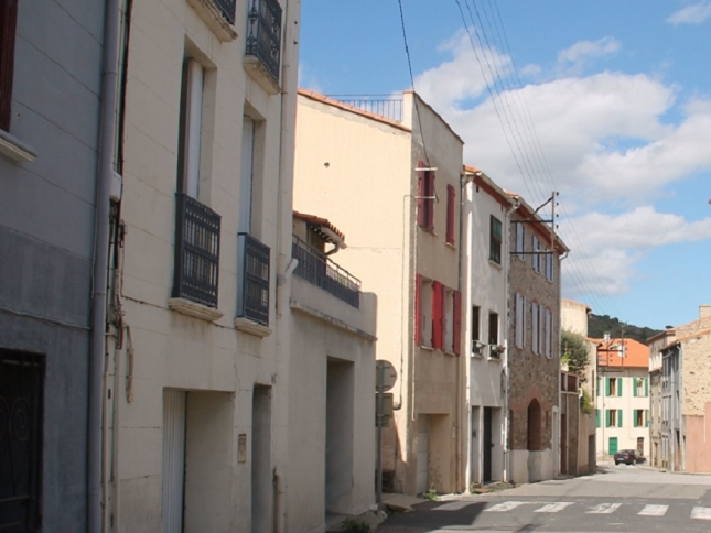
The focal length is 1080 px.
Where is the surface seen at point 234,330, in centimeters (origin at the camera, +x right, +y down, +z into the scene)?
(-130, 69, 1154)

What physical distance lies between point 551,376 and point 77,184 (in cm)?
3479

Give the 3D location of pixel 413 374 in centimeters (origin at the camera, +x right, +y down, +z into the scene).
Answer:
(135, 250, 2481)

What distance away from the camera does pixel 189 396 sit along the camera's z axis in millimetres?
11313

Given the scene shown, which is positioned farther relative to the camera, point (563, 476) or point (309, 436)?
point (563, 476)

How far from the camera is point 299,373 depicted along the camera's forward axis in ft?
47.1

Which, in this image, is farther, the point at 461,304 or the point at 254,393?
the point at 461,304

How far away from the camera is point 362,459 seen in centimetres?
1812

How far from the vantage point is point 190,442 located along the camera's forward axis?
11.3m

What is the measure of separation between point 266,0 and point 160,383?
5.12 metres

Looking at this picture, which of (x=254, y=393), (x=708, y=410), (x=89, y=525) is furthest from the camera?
(x=708, y=410)

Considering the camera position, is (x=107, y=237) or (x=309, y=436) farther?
(x=309, y=436)

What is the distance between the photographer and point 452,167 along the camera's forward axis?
93.7 feet

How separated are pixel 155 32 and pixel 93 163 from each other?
6.18 feet

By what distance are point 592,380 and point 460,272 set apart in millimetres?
41471

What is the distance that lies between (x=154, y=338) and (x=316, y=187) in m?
15.6

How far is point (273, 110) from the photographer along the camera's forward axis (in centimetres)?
1309

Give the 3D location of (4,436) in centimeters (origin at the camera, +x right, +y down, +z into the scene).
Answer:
(-216, 105, 664)

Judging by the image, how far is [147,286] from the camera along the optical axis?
29.6 ft

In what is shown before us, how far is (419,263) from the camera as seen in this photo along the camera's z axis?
25312 millimetres

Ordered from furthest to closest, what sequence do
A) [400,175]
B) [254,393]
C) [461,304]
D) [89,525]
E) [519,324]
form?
[519,324] > [461,304] > [400,175] > [254,393] > [89,525]

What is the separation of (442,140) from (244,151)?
15.6m

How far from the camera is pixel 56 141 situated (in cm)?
723
